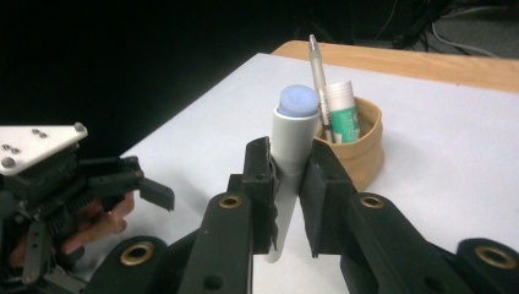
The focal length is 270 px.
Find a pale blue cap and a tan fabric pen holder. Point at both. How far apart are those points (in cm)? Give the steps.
Pale blue cap: at (300, 99), depth ≈ 8.0 cm
Tan fabric pen holder: at (359, 154), depth ≈ 23.7 cm
Offset in the image plane ≈ 8.0 cm
Depth offset = 23.7 − 8.0 = 15.7 cm
Distance = √(offset in the image plane² + depth offset²) = √(8.0² + 15.7²) = 17.6 cm
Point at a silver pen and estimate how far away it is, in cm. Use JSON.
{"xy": [320, 82], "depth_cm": 26.7}
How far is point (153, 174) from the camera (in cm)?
41.8
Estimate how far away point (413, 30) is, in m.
1.434
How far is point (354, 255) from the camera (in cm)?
7.2
